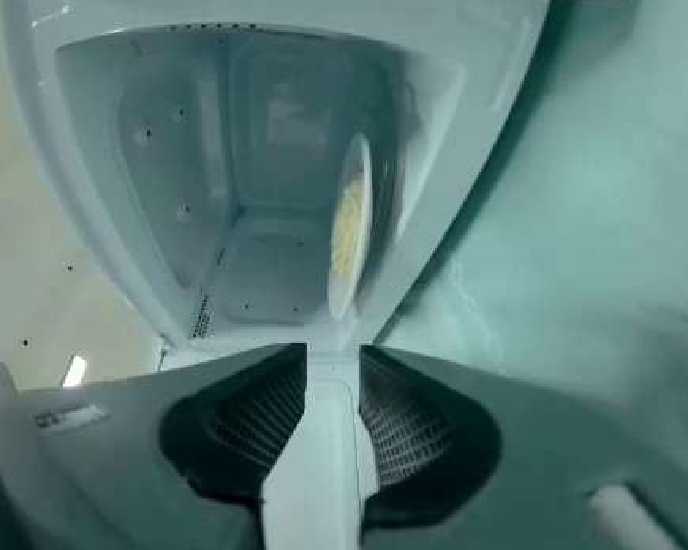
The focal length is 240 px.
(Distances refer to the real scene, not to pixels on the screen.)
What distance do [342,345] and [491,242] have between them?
0.620ft

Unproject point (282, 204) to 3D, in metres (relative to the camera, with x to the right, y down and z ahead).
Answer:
(-0.108, -0.120, 0.392)

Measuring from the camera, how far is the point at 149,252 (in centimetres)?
15.1

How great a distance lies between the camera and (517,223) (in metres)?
0.104

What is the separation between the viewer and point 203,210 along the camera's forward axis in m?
0.270

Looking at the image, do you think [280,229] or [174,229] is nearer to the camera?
[174,229]

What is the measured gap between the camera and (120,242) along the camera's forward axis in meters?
0.116

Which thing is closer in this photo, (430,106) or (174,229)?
(430,106)

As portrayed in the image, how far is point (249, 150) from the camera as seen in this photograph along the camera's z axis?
30.8 centimetres

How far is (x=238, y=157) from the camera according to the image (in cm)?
31.3

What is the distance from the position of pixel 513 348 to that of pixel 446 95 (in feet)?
0.397

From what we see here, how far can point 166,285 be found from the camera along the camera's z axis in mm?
184

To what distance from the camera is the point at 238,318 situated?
0.885 ft

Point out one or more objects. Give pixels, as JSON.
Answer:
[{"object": "plate", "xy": [348, 222]}]

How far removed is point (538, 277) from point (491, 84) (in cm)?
8.5

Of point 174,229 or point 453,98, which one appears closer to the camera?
point 453,98

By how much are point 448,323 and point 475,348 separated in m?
0.030

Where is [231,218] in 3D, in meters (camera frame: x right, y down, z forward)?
(-0.186, -0.088, 0.361)
